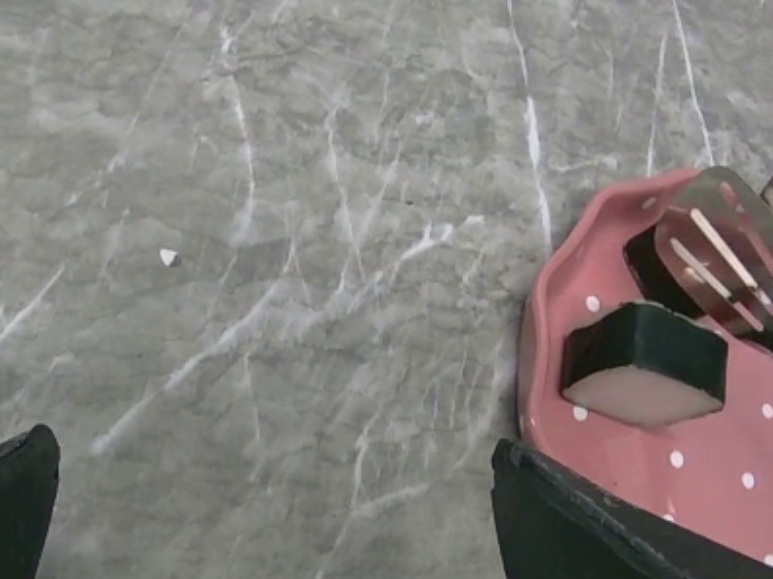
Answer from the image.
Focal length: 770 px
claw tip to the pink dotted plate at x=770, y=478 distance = 0.243 meters.
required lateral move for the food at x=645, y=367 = Right.
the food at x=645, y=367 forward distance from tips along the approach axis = 0.070 meters.
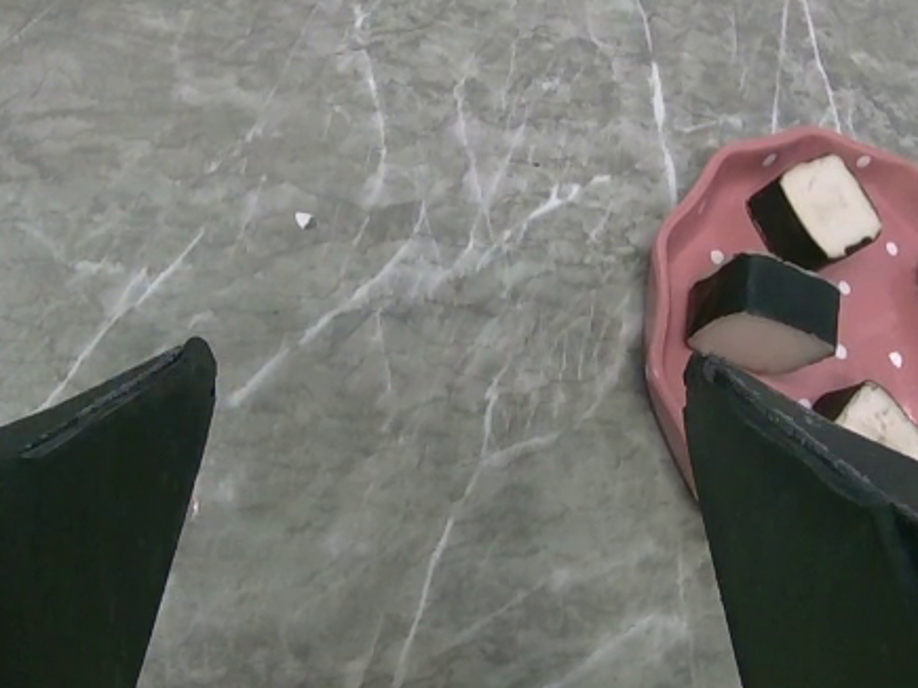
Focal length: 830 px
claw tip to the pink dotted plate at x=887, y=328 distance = 0.261 meters.
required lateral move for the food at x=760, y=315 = Right.
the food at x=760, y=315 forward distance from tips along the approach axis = 0.081 meters.
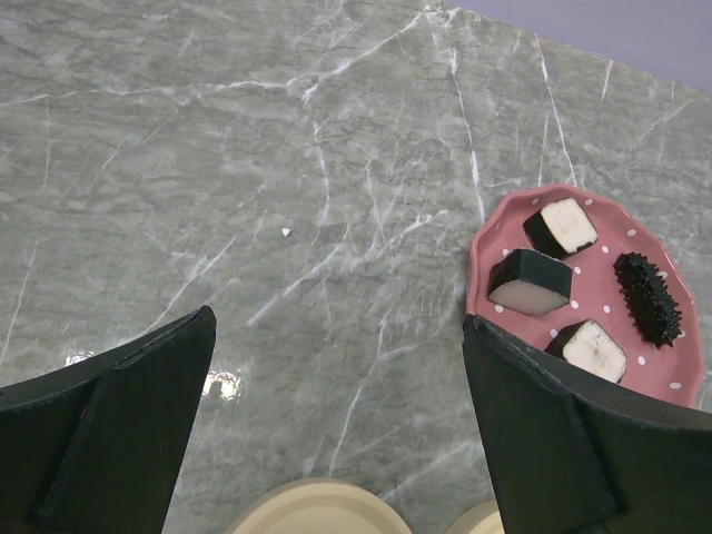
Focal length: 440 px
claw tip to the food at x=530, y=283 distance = 0.164 meters.
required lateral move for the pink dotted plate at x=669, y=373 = Right.
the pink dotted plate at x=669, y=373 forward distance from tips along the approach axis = 0.066 meters.
